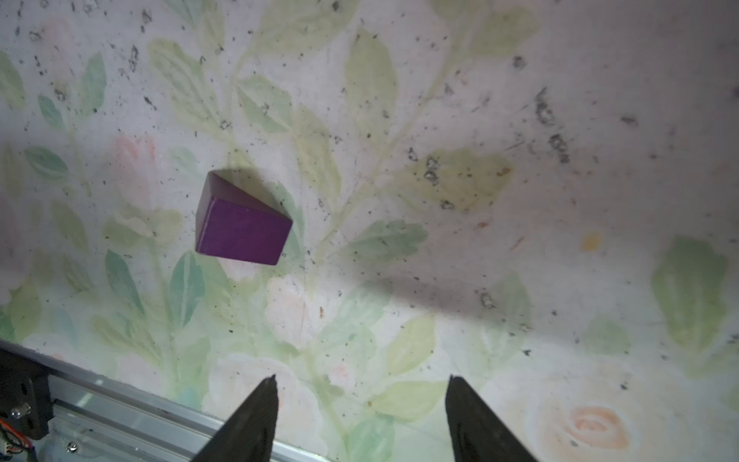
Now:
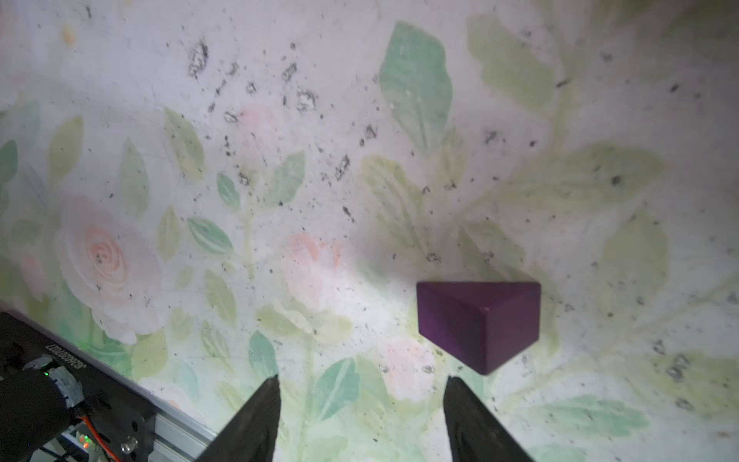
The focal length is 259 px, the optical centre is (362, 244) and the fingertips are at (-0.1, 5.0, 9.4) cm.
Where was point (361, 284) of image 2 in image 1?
[178, 171]
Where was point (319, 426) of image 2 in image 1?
[183, 333]
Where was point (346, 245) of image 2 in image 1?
[156, 135]
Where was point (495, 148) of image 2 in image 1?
[242, 3]
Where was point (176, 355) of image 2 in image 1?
[48, 301]
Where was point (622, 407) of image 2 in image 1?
[404, 224]
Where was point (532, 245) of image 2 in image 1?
[294, 87]
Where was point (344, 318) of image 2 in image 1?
[174, 211]
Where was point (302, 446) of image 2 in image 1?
[175, 360]
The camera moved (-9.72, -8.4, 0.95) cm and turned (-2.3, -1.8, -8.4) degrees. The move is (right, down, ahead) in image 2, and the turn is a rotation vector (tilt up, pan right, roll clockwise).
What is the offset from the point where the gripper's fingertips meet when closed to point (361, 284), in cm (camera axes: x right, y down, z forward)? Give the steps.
Same point in image 1: (178, 171)
Lens distortion: small
With the camera's turn undone = (178, 171) rotated by (2.3, 1.8, 8.4) degrees = (201, 136)
Shift in x = 201 - 361 = -160 px
Pixels from centre = 201 - 362 = -161 px
Depth = (focal length * move right - pixels from centre * move ahead) / shift = (259 * (-9.72) - (-161) * 0.95) / (-160) = (-2517.48 - (-152.95)) / (-160) = -2364.53 / (-160) = 14.8 cm
Right of the camera: about 0.0 cm
Down from the camera: about 2.1 cm
Offset = (right, down, depth) - fingertips = (0.0, 2.1, 14.8) - (-0.1, 5.0, 9.4) = (0.1, -2.9, 5.4) cm
Is that point where the fingertips would close? no
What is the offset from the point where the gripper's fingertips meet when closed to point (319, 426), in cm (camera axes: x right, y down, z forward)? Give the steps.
Same point in image 1: (183, 333)
Lens distortion: small
With the camera's turn undone = (183, 333) rotated by (2.3, 1.8, 8.4) degrees = (187, 294)
Shift in x = 187 - 319 = -132 px
Pixels from centre = 187 - 362 = -175 px
Depth = (focal length * move right - pixels from centre * move ahead) / shift = (259 * (-9.72) - (-175) * 0.95) / (-132) = (-2517.48 - (-166.25)) / (-132) = -2351.23 / (-132) = 17.8 cm
Right of the camera: about -2.9 cm
Down from the camera: about 11.6 cm
Offset = (right, down, depth) - fingertips = (-2.9, 11.6, 17.8) - (-0.1, 5.0, 9.4) = (-2.8, 6.6, 8.4) cm
Is that point where the fingertips would close? no
